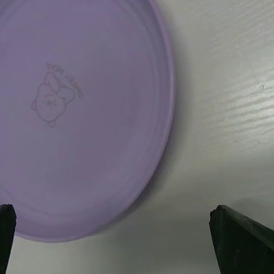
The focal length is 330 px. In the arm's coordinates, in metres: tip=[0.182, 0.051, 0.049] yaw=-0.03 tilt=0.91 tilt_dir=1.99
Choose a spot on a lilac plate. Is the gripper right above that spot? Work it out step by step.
Lilac plate: pixel (57, 96)
Spot straight below the gripper: (163, 191)
Gap right in the image ≈ -0.079 m
Gap up in the image ≈ 0.065 m
Image right, in the arm's axes = (cos(yaw), sin(yaw)) = (cos(-0.03), sin(-0.03)) = (1.000, -0.030)
Image up, in the arm's axes = (-sin(yaw), cos(yaw)) = (0.030, 1.000)
Move = gap right × image right + gap up × image up = -0.079 × (1.000, -0.030) + 0.065 × (0.030, 1.000) = (-0.077, 0.067) m
New position = tip + move = (0.182, 0.051) + (-0.077, 0.067) = (0.105, 0.118) m
Length of the move = √((-0.077)² + 0.067²) = 0.102 m
Lined up (within 0.02 m)? 0.102 ≥ 0.02, so no
